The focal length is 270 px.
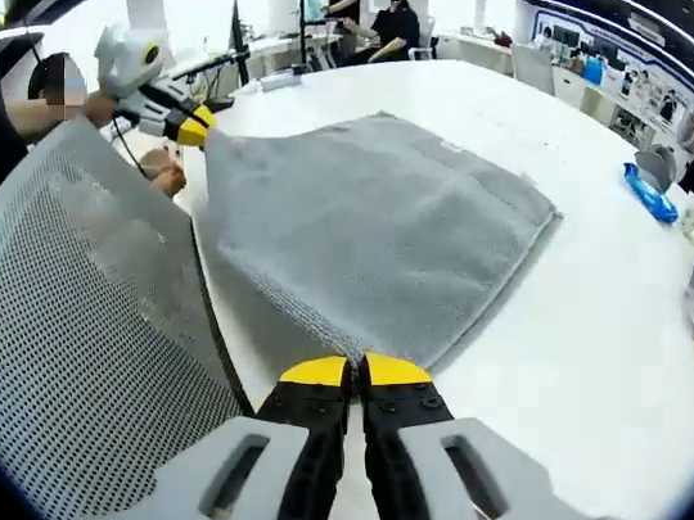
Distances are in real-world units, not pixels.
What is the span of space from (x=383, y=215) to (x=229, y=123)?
421 mm

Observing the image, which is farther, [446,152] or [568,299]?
[446,152]

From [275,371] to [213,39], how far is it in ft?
3.55

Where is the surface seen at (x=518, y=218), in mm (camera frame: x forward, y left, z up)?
(260, -194, 42)

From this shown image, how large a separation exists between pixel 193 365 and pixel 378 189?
0.802 ft

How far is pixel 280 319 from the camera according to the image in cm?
20.7

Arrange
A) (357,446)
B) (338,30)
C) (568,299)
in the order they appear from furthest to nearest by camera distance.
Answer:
(338,30)
(568,299)
(357,446)

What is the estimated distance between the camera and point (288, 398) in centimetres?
7.5

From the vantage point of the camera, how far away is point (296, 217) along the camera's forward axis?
0.26m

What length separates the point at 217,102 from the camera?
0.53 metres

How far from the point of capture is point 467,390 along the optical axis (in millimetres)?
162

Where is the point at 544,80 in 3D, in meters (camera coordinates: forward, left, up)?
(0.939, -1.095, 0.950)

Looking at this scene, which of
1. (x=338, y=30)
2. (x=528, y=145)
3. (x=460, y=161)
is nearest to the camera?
(x=460, y=161)

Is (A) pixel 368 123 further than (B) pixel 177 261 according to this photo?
Yes

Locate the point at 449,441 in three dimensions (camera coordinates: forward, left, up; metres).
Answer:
(0.055, -0.026, -0.047)

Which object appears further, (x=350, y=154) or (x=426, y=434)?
(x=350, y=154)

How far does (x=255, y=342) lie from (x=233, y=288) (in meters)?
0.06

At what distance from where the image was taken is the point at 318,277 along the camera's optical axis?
0.719 ft

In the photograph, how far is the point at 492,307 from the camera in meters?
0.20

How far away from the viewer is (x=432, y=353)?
178 millimetres

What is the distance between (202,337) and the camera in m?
0.19

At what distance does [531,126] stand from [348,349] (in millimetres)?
615

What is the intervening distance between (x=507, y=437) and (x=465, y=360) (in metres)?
0.07
